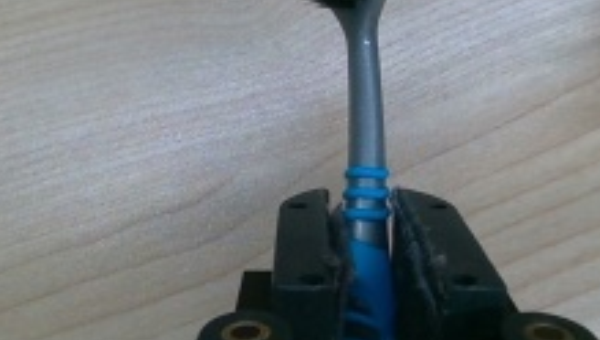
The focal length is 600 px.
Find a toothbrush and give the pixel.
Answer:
[363, 83]

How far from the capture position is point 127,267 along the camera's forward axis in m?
0.140

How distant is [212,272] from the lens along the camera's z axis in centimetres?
14.0

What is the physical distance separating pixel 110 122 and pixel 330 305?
92 millimetres

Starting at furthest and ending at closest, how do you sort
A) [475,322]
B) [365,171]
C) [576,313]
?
[576,313] > [365,171] > [475,322]

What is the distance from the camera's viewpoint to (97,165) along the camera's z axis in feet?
0.479

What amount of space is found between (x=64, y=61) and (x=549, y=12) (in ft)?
0.406

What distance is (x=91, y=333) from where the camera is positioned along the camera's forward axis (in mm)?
137

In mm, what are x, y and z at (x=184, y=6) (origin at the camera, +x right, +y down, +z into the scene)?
(-29, -42, 155)

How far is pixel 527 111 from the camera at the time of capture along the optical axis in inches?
5.80

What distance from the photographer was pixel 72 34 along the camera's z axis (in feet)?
0.505

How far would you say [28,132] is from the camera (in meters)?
0.148

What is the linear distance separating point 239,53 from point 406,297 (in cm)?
8.5

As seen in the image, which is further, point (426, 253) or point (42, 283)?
point (42, 283)

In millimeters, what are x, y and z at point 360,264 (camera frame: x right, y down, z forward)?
(10, 16, 97)

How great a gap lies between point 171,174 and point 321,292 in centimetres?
7.8

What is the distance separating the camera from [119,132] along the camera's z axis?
0.148 meters

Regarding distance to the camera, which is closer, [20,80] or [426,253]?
[426,253]
